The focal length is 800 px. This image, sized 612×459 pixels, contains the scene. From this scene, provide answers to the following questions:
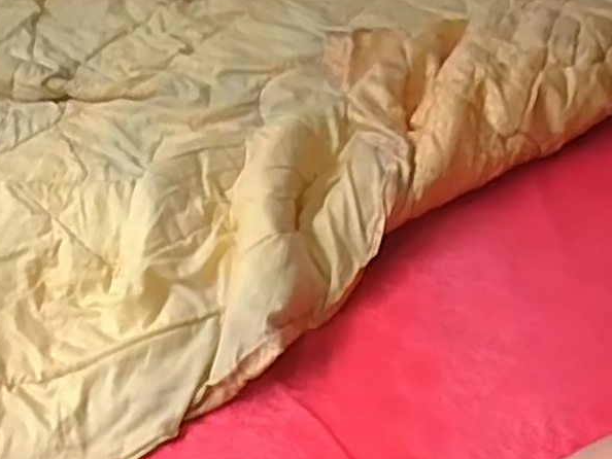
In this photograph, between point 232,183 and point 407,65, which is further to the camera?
point 407,65

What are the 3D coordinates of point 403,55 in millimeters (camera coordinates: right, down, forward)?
(190, -347, 1629)

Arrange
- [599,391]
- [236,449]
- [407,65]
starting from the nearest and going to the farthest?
[236,449] < [599,391] < [407,65]

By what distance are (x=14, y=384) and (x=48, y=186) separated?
40.8 centimetres

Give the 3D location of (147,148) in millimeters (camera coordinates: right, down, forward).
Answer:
(-325, -166, 1619)

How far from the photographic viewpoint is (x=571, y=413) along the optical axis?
117.7 centimetres

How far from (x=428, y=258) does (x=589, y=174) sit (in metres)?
0.364

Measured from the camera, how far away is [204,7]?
1.970 metres

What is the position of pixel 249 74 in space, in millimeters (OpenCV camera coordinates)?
(-126, -340, 1759)

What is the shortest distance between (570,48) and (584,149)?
20.4 cm

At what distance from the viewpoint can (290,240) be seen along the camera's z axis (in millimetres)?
1264

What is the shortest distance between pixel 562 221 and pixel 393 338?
1.235ft

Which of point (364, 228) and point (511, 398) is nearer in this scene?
point (511, 398)

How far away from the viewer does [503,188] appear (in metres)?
1.443

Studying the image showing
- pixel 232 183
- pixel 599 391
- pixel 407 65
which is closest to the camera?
pixel 599 391

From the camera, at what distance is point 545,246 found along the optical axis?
1.391 metres

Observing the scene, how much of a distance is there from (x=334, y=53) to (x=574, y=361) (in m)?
0.837

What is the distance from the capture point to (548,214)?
142.7cm

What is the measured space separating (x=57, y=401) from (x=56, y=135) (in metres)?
0.673

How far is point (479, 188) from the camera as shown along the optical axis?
1.426m

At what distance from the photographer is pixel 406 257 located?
1.343 metres

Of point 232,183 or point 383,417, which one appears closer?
point 383,417

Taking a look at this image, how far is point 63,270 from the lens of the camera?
1.327m
